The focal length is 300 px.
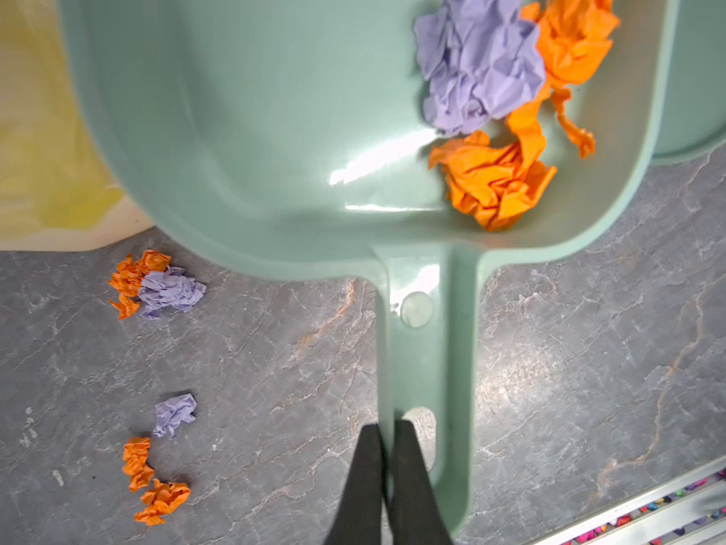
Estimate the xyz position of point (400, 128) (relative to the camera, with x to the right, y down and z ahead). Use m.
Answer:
(0.013, -0.046, 0.104)

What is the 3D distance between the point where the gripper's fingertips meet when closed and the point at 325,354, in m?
0.210

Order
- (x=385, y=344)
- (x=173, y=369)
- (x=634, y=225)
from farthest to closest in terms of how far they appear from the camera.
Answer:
(x=173, y=369) > (x=634, y=225) > (x=385, y=344)

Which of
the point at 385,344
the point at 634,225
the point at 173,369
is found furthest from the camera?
the point at 173,369

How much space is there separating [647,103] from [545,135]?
0.027 m

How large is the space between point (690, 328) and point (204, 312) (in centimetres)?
46.1

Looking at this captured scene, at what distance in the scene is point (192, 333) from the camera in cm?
31.2

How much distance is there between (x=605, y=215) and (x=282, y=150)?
0.324 ft

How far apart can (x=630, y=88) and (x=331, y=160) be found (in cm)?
9.3

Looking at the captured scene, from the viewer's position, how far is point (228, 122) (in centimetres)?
9.4

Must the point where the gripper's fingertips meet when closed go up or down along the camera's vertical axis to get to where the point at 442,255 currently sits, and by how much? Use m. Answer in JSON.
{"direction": "up", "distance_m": 0.054}

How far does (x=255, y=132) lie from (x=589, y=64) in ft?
0.350

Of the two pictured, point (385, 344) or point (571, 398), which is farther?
point (571, 398)

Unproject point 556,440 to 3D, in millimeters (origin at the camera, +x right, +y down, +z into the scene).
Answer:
(182, 147, 280)

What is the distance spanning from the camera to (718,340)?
10.47 inches

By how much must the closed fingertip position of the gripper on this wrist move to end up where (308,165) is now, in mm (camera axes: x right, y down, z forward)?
(-22, -83, 7)

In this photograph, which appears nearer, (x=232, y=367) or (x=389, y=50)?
(x=389, y=50)

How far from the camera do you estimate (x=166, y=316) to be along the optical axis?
31.4 cm

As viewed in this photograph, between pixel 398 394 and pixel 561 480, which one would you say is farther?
pixel 561 480

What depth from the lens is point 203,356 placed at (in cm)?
31.1

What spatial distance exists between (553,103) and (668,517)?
15.42 inches

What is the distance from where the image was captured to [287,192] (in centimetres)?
10.1

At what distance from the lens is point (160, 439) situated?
316 mm

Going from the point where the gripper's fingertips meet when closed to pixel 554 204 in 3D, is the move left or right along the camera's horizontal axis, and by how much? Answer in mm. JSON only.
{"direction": "right", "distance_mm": 60}

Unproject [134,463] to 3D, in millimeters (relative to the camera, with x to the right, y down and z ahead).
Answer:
(-214, 167, 303)

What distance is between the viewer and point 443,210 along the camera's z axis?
110mm

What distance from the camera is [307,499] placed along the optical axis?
0.991 ft
